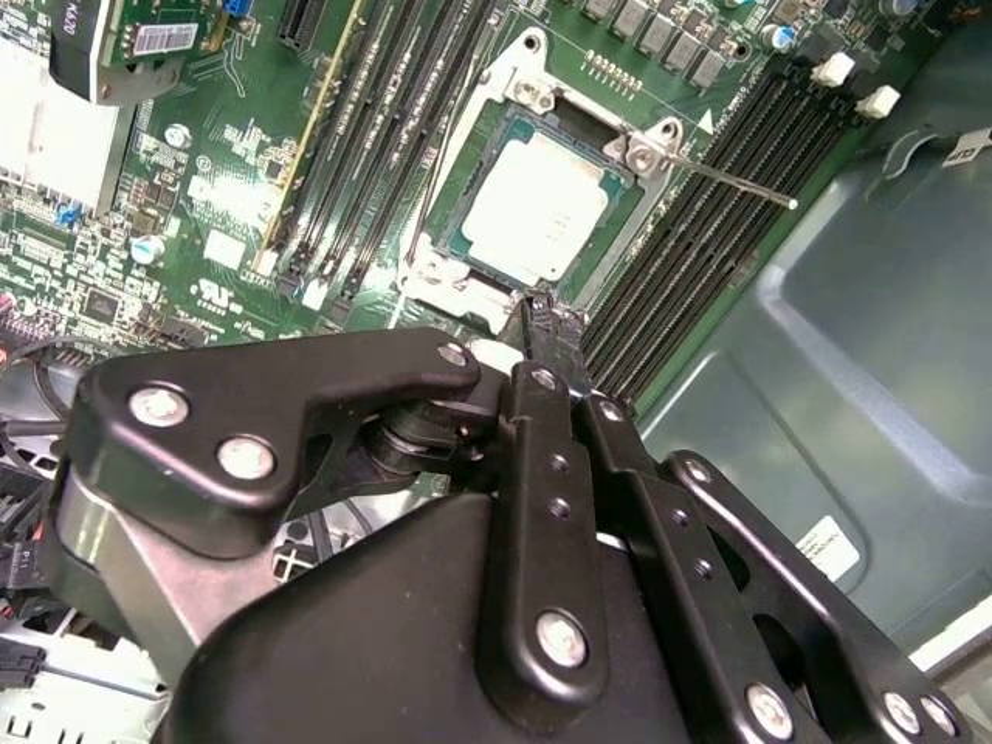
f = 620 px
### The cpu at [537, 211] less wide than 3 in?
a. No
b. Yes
b.

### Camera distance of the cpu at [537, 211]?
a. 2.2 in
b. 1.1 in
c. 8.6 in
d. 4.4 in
c.

